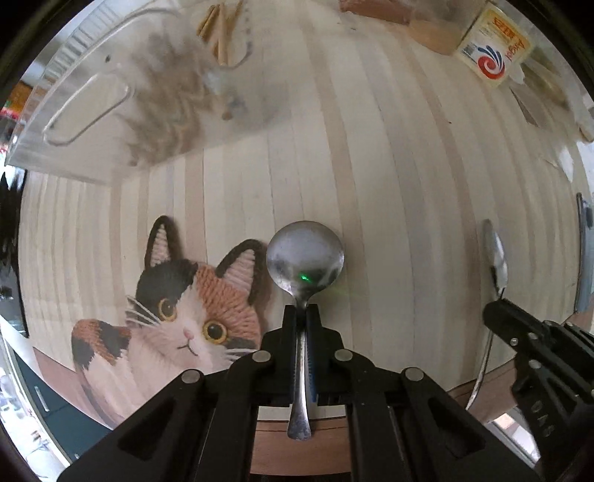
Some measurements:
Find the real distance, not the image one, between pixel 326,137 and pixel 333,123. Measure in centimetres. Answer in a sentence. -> As the crow flies, pixel 326,137 to pixel 333,123 is 1.2 cm.
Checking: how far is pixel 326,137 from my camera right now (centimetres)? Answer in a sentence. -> In this image, the depth of pixel 326,137 is roughly 12.8 cm.
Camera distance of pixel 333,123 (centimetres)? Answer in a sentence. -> Pixel 333,123 appears at a camera distance of 12.8 cm.
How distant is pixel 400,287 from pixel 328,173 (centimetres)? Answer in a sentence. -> The Euclidean distance from pixel 328,173 to pixel 400,287 measures 8.0 cm.
